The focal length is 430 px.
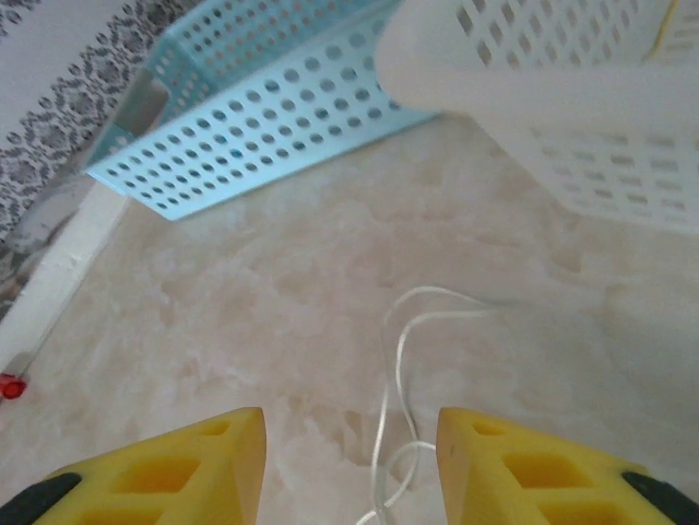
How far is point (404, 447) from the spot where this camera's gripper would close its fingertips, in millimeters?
94

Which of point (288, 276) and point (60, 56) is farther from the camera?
point (60, 56)

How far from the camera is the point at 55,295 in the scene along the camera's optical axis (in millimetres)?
415

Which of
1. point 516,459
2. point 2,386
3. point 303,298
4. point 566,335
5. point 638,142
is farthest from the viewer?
point 2,386

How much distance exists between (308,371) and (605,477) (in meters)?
0.172

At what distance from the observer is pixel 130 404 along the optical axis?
0.945 feet

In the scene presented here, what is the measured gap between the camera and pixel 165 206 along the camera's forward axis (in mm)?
366

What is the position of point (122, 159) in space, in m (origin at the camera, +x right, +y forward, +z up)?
(-0.168, 0.316, 0.080)

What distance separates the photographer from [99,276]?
418 millimetres

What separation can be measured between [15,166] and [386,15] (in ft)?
1.783

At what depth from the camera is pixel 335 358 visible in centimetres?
21.8

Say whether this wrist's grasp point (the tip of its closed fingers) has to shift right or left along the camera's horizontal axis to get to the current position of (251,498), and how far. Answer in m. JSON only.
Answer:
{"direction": "left", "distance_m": 0.020}

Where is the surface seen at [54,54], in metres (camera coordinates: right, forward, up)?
(-0.380, 0.547, 0.274)

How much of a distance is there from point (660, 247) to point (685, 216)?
2.7 cm

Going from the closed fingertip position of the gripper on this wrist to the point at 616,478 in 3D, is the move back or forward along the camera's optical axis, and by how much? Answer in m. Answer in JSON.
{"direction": "back", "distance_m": 0.031}

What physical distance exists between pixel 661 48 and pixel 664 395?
0.530 ft

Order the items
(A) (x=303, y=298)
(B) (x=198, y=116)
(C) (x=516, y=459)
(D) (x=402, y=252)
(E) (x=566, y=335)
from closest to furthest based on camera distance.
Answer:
(C) (x=516, y=459) < (E) (x=566, y=335) < (D) (x=402, y=252) < (A) (x=303, y=298) < (B) (x=198, y=116)

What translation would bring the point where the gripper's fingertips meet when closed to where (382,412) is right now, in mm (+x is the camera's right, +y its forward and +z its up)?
(14, 94, -28)

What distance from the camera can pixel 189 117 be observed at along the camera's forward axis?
0.911 ft

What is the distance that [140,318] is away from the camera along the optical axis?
337 mm

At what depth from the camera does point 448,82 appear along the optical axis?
11.2 centimetres

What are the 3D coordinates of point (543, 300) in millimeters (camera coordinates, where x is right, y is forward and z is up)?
(80, 177, -14)

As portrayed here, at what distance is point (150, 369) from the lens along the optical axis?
0.973ft

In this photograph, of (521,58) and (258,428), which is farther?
(521,58)

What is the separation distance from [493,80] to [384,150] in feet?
0.607

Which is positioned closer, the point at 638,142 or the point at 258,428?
the point at 258,428

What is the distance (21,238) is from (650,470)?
59.7cm
